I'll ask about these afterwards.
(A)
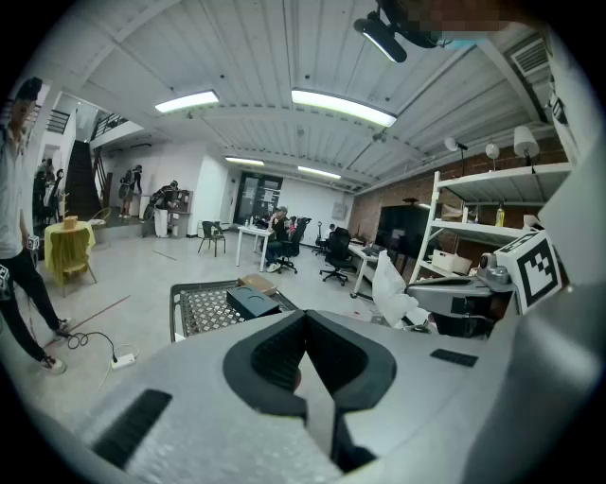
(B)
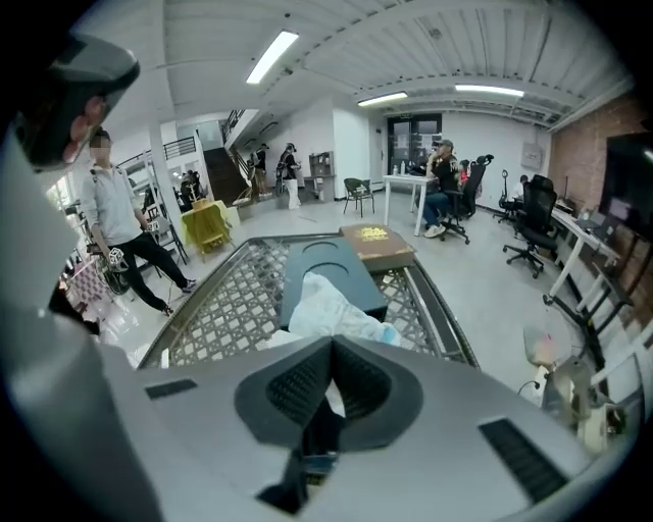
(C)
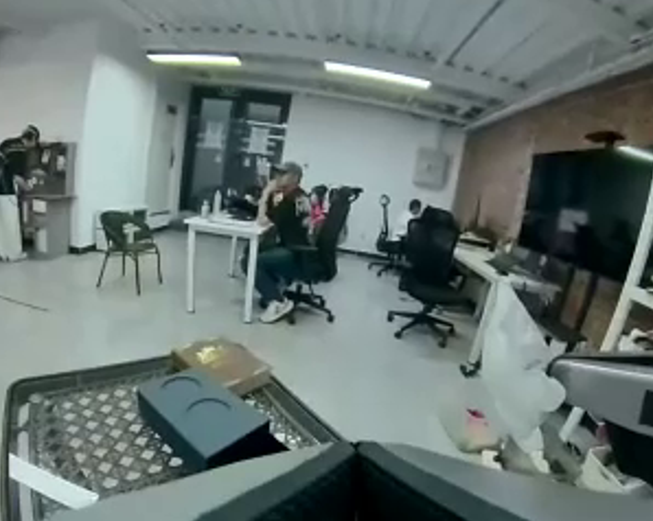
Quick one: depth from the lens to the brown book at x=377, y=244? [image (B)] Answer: 1.3 feet
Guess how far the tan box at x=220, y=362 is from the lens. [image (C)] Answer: 2.6 feet
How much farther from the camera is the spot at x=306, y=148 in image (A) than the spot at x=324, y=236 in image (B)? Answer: 9.1 feet
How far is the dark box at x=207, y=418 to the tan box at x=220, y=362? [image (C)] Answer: 0.8 feet
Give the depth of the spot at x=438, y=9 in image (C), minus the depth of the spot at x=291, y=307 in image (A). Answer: 5.7 feet
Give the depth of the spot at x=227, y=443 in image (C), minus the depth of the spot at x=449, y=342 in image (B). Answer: 1.0 feet
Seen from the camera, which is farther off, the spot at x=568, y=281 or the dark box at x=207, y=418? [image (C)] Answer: The spot at x=568, y=281
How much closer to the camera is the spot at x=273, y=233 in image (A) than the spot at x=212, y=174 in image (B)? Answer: 5.5 feet
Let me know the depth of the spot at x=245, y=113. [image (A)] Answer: 6.2 feet
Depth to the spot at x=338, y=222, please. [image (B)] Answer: 8.5 feet
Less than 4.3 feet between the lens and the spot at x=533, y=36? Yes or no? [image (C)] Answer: No
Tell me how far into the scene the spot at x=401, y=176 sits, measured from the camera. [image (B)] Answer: 6.1 feet
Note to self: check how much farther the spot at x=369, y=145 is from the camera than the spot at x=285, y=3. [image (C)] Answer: 7.9 feet
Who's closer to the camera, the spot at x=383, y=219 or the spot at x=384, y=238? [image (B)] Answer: The spot at x=384, y=238
